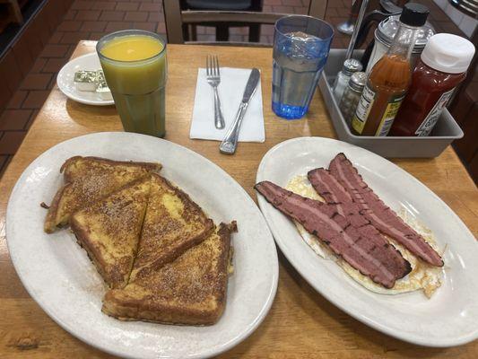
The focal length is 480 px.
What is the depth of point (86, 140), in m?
0.57
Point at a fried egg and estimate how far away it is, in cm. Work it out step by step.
Position in the image: (403, 284)
Edge pixels: (286, 188), (438, 286)
Size in pixels = √((438 − 286)² + (286 − 188)²) = 181 px
True size ≈ 18.5 cm
Distance = focal length × true size / size in pixels = 480 × 18.5 / 181 = 49.1 cm
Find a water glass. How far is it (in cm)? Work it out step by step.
Position in the image: (298, 62)
Edge pixels: (287, 118), (308, 16)
Size in pixels = √((308 − 287)² + (118 − 16)²) = 104 px
True size ≈ 13.5 cm
Distance = focal length × true size / size in pixels = 480 × 13.5 / 104 = 62.3 cm
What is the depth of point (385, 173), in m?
0.58
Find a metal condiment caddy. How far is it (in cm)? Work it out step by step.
Position in the image: (386, 142)
Edge pixels: (318, 86), (440, 153)
Size in pixels = √((440 − 318)² + (153 − 86)²) = 139 px
True size ≈ 17.4 cm
Distance = focal length × true size / size in pixels = 480 × 17.4 / 139 = 60.1 cm
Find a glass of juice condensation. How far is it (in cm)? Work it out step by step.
Position in the image: (136, 78)
Edge pixels: (125, 30), (151, 135)
Size in pixels = √((151 − 125)² + (135 − 30)²) = 108 px
True size ≈ 12.7 cm
Distance = focal length × true size / size in pixels = 480 × 12.7 / 108 = 56.4 cm
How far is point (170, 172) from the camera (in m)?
0.57
